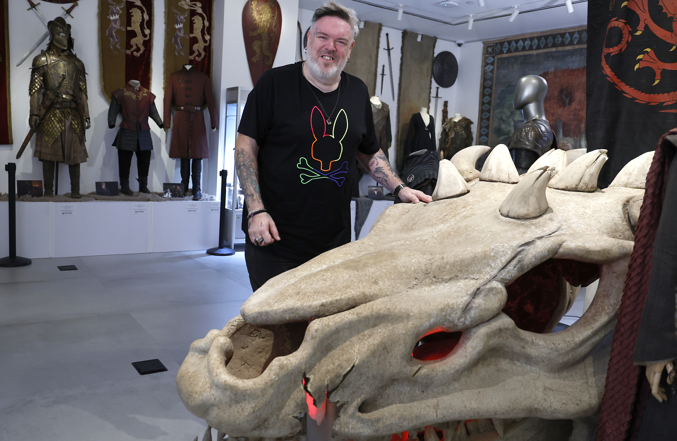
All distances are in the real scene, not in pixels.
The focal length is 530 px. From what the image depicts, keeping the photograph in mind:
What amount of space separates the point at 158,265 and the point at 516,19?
676cm

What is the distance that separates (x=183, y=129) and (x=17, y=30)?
7.17ft

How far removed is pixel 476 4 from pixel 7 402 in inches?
305

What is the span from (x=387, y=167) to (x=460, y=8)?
682 centimetres

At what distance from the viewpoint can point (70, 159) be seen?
632 cm

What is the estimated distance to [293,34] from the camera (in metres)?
7.58

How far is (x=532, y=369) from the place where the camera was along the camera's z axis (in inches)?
48.3

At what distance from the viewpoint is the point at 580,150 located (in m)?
2.37

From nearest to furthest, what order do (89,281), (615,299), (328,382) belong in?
(328,382) < (615,299) < (89,281)

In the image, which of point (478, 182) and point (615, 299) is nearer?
point (615, 299)

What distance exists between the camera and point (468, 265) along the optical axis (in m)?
1.23

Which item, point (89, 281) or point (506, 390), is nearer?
point (506, 390)

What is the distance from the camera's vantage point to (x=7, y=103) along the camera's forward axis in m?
6.31

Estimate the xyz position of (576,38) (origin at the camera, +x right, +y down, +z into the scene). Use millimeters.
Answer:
(3930, -3005, 8742)

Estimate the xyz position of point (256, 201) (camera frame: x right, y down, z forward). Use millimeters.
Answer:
(-312, -73, 2008)

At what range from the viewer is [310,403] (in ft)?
3.38

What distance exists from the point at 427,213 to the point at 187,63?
21.8ft

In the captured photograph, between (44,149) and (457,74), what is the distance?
757 centimetres

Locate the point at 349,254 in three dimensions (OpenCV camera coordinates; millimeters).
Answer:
(27, 84, 1322)

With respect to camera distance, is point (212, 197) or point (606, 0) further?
point (212, 197)

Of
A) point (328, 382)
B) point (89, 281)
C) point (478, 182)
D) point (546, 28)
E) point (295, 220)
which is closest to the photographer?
point (328, 382)

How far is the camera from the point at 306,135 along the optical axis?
2148mm

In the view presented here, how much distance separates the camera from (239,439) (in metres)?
1.11
